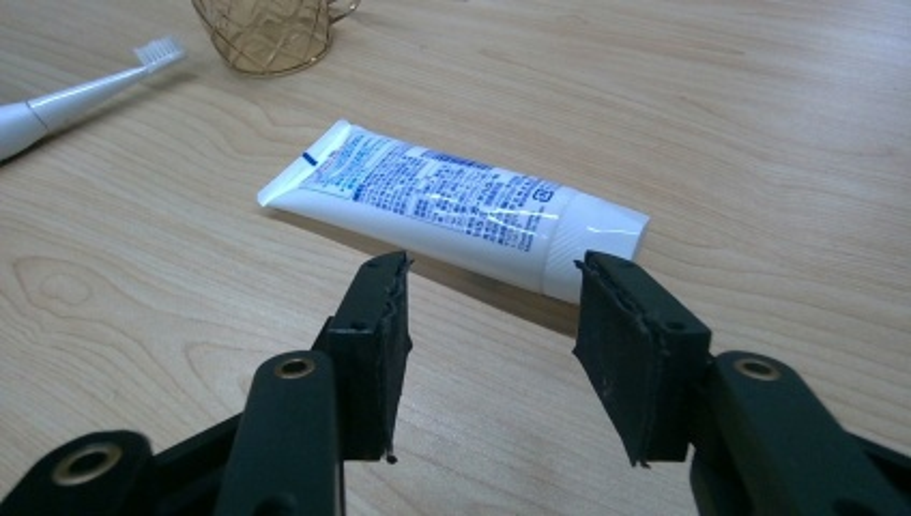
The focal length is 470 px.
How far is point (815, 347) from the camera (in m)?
0.162
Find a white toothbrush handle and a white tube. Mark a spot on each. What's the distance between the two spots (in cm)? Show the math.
White toothbrush handle: pixel (24, 130), depth ≈ 23.2 cm
White tube: pixel (490, 220), depth ≈ 16.0 cm
Difference across the image ≈ 23.2 cm
Depth difference = 23.2 - 16.0 = 7.2 cm
Distance = sqrt(difference across the image^2 + depth difference^2) = sqrt(23.2^2 + 7.2^2) = 24.3 cm
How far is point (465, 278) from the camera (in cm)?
18.5
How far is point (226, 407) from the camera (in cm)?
15.7
